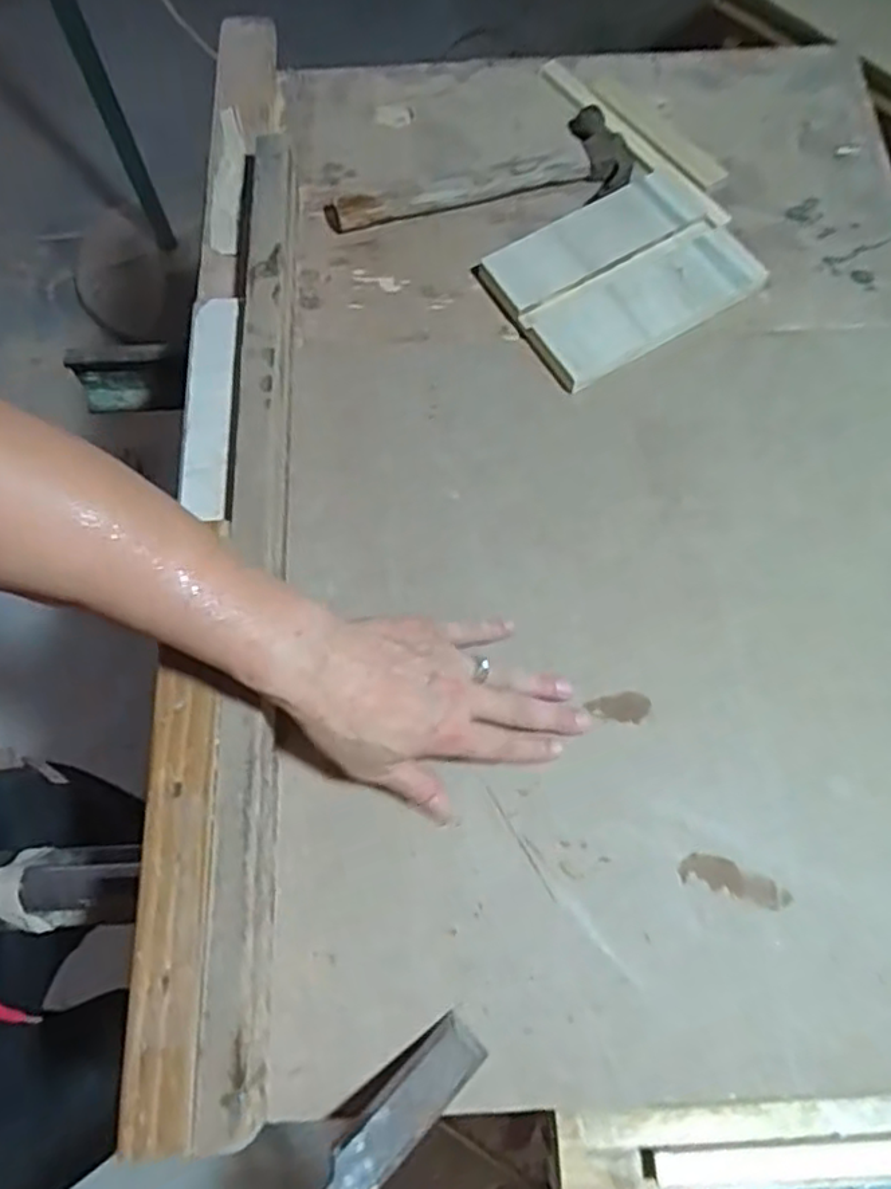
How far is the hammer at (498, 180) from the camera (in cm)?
68.6
